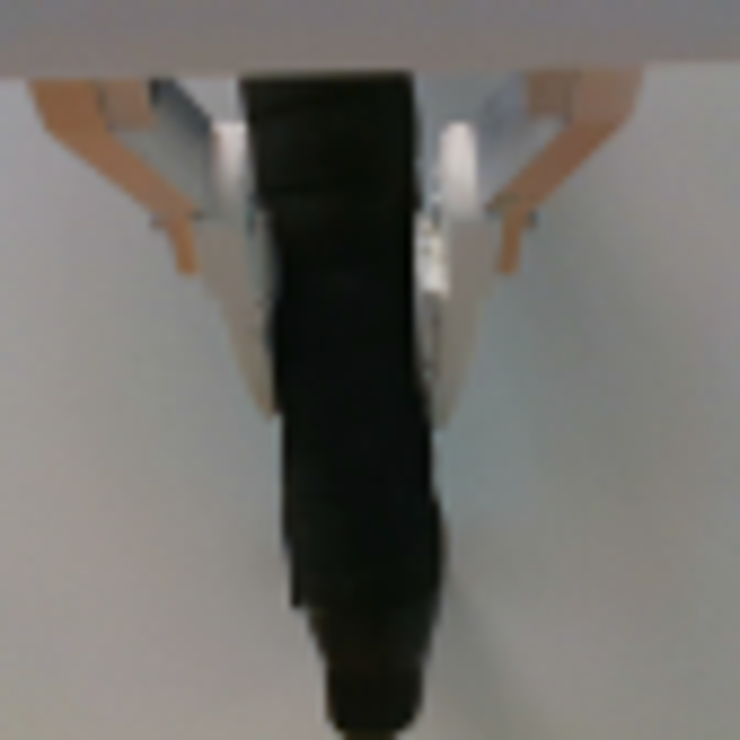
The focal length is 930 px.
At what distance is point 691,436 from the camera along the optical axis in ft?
1.026

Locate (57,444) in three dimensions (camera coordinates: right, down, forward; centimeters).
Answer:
(-10.3, 2.4, 29.9)

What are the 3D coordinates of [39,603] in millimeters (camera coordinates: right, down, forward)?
(-110, 75, 303)

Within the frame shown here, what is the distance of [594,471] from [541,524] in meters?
0.025

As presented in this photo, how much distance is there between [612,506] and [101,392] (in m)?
0.173

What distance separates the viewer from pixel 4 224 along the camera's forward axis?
0.295 metres

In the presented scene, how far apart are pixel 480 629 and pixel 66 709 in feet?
0.458

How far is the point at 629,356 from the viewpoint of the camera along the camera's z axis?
1.024 ft

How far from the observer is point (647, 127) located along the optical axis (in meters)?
0.311

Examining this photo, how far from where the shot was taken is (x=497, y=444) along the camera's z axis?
315 mm

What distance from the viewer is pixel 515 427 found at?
31.5cm

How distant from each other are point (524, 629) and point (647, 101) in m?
0.183

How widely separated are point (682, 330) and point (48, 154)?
214 mm

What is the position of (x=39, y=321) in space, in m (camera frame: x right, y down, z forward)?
(-0.107, -0.016, 0.295)

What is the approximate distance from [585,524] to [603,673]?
0.051 meters

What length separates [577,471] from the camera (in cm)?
31.4

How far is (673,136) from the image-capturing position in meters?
0.311

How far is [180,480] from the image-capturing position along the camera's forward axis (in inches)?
11.87
